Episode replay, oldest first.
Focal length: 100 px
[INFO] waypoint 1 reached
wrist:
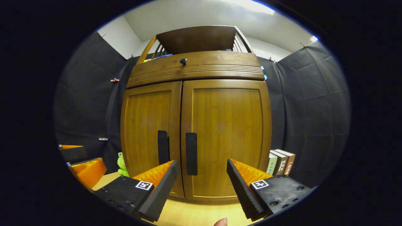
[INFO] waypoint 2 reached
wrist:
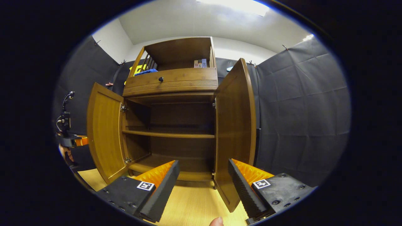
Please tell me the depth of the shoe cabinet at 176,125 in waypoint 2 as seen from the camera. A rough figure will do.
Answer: Around 80 cm.
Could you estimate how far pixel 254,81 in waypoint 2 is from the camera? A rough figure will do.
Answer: Around 115 cm.
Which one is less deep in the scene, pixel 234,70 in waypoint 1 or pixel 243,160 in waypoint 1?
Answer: Pixel 243,160 in waypoint 1.
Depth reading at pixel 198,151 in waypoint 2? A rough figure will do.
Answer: Around 81 cm.
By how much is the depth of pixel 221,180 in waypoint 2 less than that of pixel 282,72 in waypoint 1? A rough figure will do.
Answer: 55 cm.
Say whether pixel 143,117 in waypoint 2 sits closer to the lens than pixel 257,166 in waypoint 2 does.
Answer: Yes.
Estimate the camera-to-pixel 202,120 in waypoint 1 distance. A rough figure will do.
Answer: Around 29 cm.
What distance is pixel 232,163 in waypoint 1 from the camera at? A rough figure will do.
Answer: Around 13 cm.
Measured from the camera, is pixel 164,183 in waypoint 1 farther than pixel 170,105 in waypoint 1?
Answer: No.
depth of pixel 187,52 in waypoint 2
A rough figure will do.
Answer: Around 75 cm.
